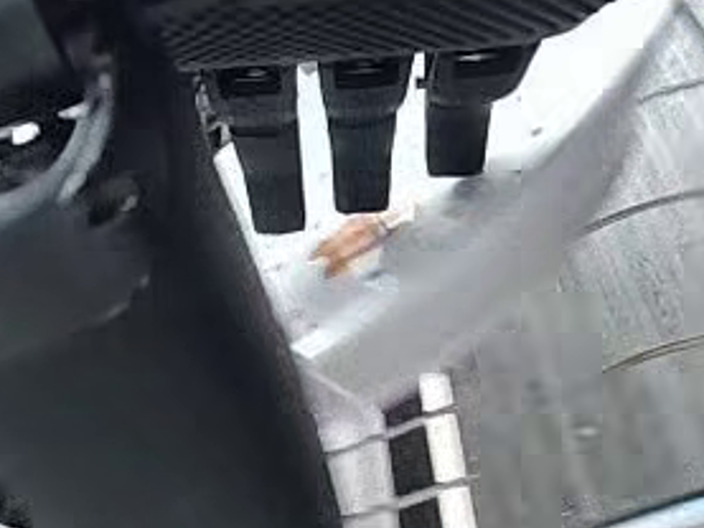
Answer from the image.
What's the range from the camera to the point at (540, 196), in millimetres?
145 mm.

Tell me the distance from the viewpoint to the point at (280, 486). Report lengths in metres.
Maybe 0.067 m.

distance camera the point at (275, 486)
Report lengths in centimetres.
Roughly 6.6 cm from the viewpoint.

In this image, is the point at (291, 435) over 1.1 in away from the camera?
Yes.

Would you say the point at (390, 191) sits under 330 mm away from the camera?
Yes.

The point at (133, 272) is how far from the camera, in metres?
The camera is 0.049 m from the point at (133, 272).

